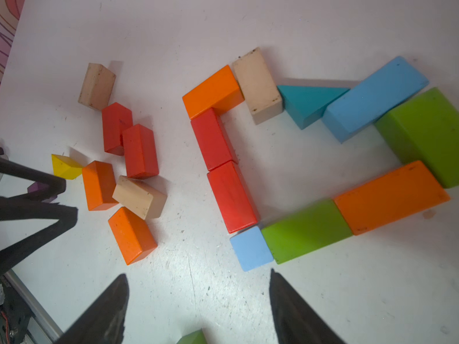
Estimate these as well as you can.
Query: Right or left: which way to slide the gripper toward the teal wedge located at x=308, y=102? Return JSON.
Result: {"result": "right"}
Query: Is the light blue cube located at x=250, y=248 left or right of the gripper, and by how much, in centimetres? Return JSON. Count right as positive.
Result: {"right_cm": 4.2}
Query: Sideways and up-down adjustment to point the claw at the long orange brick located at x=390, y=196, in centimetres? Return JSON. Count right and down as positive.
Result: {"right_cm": 14.1, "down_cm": -0.8}
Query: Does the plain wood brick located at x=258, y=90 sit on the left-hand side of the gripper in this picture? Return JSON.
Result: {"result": false}
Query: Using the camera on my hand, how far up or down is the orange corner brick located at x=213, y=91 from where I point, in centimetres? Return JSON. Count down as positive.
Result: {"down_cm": -6.8}
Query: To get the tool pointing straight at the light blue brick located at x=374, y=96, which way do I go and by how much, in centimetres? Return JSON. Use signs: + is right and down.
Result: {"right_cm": 13.5, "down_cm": -7.0}
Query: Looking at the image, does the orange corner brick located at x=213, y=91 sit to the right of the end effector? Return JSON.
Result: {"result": true}
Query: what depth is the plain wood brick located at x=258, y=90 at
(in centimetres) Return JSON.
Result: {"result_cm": 18.8}
